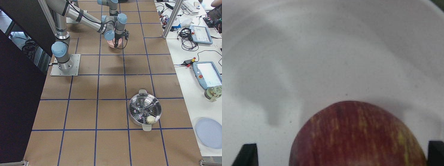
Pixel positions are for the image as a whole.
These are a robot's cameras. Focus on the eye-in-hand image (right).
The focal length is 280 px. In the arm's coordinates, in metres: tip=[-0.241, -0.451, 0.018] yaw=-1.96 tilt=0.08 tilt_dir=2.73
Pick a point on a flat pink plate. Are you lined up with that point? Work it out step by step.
Flat pink plate: at (305, 37)
Spot straight below the gripper: (338, 135)
Offset right in the picture ≈ -0.020 m
Offset up in the picture ≈ 0.063 m
Picture right, in the arm's axes = (cos(yaw), sin(yaw)) = (cos(-1.96), sin(-1.96)) = (-0.379, -0.925)
Picture up, in the arm's axes = (-sin(yaw), cos(yaw)) = (0.925, -0.379)
Move = offset right × picture right + offset up × picture up = -0.020 × (-0.379, -0.925) + 0.063 × (0.925, -0.379) = (0.066, -0.005) m
Goal = tip + move = (-0.241, -0.451) + (0.066, -0.005) = (-0.175, -0.456) m
Distance to move = √(0.066² + (-0.005)²) = 0.066 m
Lined up (within 0.02 m)? 0.066 ≥ 0.02, so no
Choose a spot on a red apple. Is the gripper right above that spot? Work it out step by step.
Red apple: at (359, 151)
Spot straight below the gripper: (338, 135)
Offset right in the picture ≈ 0.005 m
Offset up in the picture ≈ 0.019 m, after correcting for the viewing angle (in raw pixels, the point is below the landing spot)
Picture right, in the arm's axes = (cos(yaw), sin(yaw)) = (cos(-1.96), sin(-1.96)) = (-0.379, -0.925)
Picture up, in the arm's axes = (-sin(yaw), cos(yaw)) = (0.925, -0.379)
Move = offset right × picture right + offset up × picture up = 0.005 × (-0.379, -0.925) + 0.019 × (0.925, -0.379) = (0.016, -0.012) m
Goal = tip + move = (-0.241, -0.451) + (0.016, -0.012) = (-0.225, -0.463) m
Distance to move = √(0.016² + (-0.012)²) = 0.02000 m
Lined up (within 0.02 m)? 0.02000 ≥ 0.02, so no
